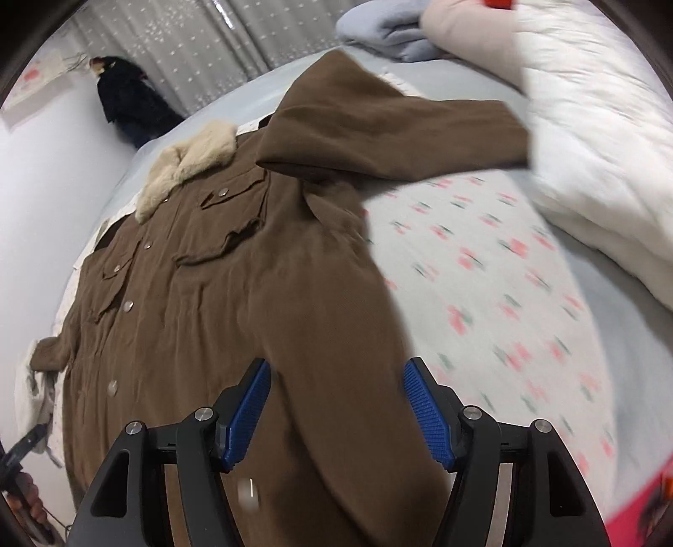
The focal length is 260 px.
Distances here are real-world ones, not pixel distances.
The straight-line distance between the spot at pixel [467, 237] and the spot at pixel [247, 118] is 61.6 centimeters.
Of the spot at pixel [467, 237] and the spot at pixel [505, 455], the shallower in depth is the spot at pixel [505, 455].
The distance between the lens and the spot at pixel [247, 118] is 51.6 centimeters.
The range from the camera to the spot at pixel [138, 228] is 35.3 centimeters.
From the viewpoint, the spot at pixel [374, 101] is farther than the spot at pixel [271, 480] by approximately 13.1 centimeters.
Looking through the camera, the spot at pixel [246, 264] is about 20.8 centimeters away.
